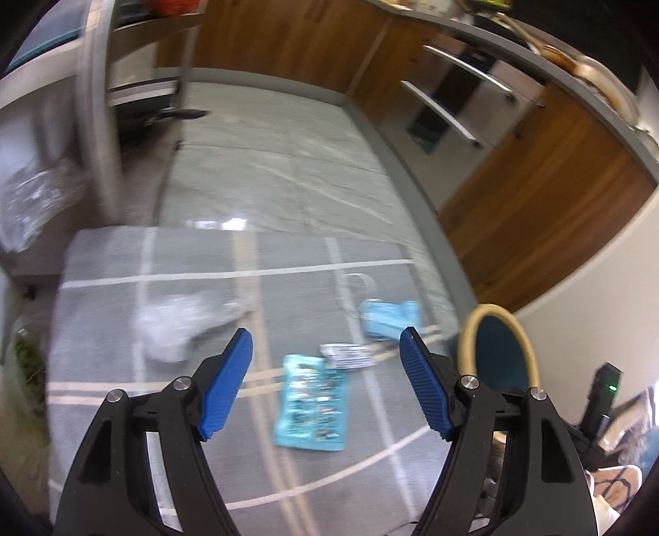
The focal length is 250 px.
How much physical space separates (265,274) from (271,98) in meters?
1.29

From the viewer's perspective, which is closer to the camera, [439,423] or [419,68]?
[439,423]

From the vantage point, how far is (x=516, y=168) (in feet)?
1.68

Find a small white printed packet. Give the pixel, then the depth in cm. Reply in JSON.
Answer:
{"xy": [348, 355], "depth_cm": 26.9}

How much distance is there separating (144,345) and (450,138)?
0.97 metres

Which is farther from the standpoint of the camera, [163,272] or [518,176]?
[518,176]

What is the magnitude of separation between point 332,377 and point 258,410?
8.6cm

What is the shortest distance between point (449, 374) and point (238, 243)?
28.3 centimetres

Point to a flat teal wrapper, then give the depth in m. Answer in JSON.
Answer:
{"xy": [311, 404], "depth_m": 0.225}

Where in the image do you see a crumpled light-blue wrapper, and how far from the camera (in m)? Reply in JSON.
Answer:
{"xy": [389, 319], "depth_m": 0.299}

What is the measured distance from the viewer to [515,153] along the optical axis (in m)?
0.51

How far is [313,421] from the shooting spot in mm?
215

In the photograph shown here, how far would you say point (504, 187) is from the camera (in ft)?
1.83

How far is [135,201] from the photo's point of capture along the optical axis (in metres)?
0.40

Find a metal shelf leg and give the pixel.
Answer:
(96,123)

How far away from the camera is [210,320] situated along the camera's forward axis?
24.1 centimetres

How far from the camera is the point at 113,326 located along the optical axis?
186 mm

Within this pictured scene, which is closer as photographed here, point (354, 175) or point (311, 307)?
point (311, 307)

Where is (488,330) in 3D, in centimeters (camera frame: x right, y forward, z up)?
(32.8, 42.6, -12.3)

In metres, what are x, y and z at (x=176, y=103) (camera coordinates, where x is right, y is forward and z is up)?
(-0.433, 0.518, 0.481)

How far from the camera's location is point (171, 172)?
2.016 ft

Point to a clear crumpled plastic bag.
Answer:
[173,325]
